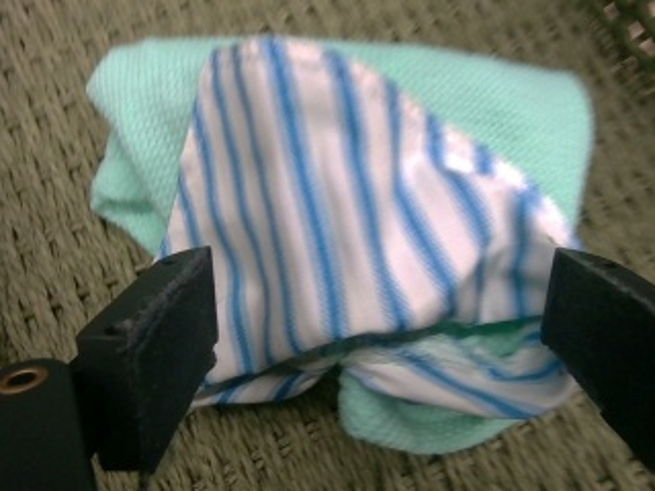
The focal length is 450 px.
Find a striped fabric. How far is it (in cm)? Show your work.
Pixel: (381, 234)
Edge pixels: (363, 385), (377, 74)
Apparent size = sqrt((377 - 363)^2 + (385 - 74)^2) = 311 px
Actual size ≈ 8.1 cm
Distance from the camera = focal length * actual size / apparent size = 450 * 8.1 / 311 = 11.7 cm
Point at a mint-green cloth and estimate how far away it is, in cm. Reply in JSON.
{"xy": [514, 105], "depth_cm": 13.3}
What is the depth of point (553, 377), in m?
0.097
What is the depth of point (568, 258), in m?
0.087
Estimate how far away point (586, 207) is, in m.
0.163
